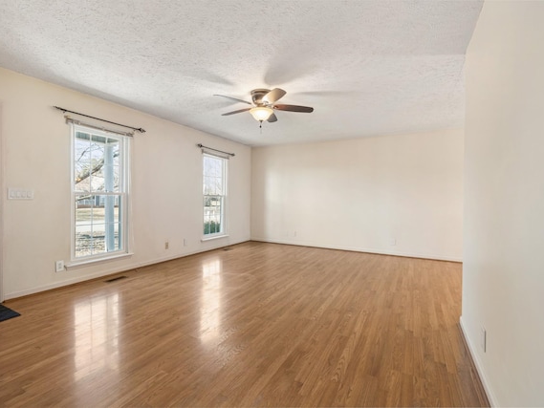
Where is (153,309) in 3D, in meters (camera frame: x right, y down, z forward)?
(-1.22, 1.07, 2.73)

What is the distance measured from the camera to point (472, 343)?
2023 mm

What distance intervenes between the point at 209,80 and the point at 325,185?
12.8 feet

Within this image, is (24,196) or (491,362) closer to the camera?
(491,362)

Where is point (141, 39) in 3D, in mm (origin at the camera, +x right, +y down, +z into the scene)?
(-1133, -1417, 2297)

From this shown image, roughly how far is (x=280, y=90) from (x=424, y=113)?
267cm

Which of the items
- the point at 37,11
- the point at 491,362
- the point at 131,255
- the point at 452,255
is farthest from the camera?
the point at 452,255

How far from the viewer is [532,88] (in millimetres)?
1103

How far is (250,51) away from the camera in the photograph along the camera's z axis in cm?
247

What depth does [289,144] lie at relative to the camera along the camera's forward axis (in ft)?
22.0

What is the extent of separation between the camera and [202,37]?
227 centimetres

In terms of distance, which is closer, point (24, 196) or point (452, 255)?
point (24, 196)

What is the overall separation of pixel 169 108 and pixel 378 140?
4155 mm

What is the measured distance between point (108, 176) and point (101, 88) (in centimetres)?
124

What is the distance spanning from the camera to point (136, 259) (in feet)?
14.0

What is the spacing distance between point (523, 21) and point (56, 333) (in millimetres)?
3571

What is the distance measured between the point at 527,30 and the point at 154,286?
153 inches

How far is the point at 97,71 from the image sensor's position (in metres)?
2.86

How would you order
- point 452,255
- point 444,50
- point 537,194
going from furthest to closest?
point 452,255
point 444,50
point 537,194

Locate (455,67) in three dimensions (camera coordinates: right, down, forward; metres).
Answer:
(1.86, -1.39, 2.81)

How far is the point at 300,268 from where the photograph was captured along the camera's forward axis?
449 centimetres

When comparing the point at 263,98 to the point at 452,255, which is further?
the point at 452,255

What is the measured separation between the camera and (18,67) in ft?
9.15
